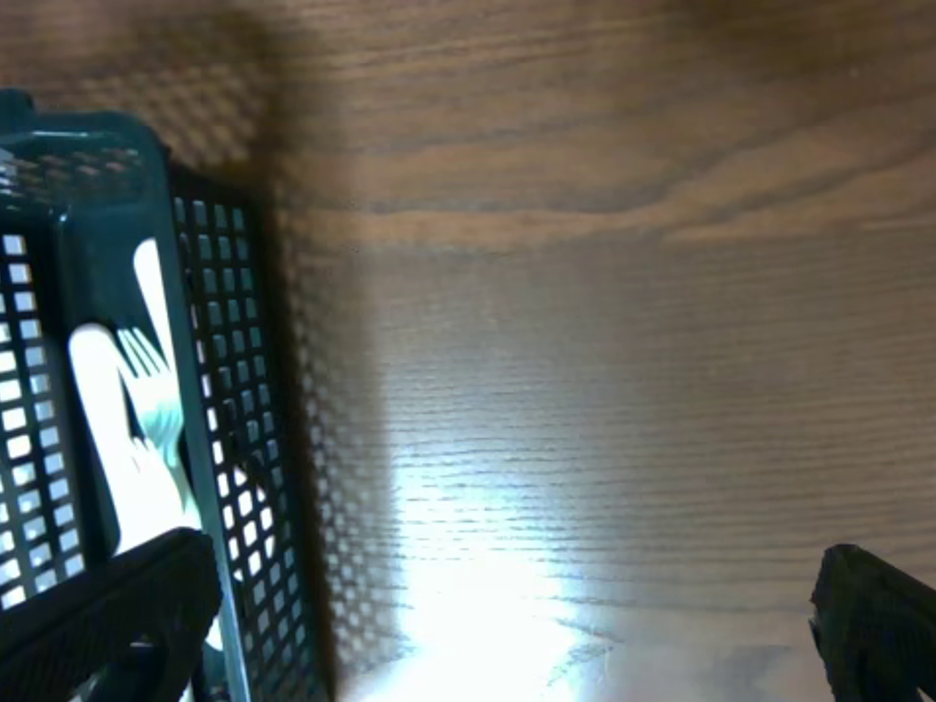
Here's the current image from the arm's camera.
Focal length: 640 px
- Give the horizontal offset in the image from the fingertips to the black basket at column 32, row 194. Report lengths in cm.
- Just about 19.7 cm to the left.
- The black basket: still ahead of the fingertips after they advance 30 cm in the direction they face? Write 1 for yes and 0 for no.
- 0
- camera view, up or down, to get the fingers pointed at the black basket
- Up.
